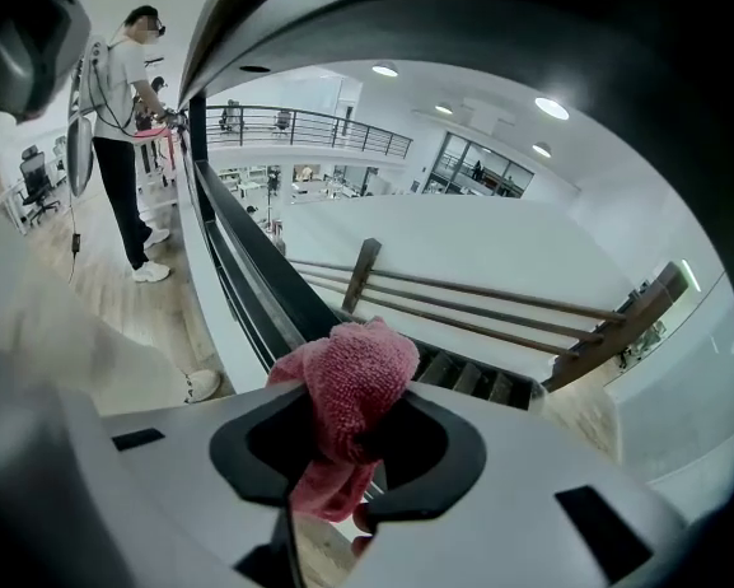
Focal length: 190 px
(1) How far away from the viewer does point 356,215 sit? Answer in feet. Leave out the unit.
Solution: 6.9
(2) How far does the pink cloth @ 351,388 lie from the point of view of this shot? Answer in feet. Leave out the unit.
Solution: 0.3
(3) Of point 490,266 and point 401,248, which sits deeper in the scene?
Solution: point 401,248
(4) Which one is closer up, point 438,175 or point 373,125?
Solution: point 373,125
(5) Need the closer of point 482,294 and point 387,271 to the camera.
Solution: point 482,294
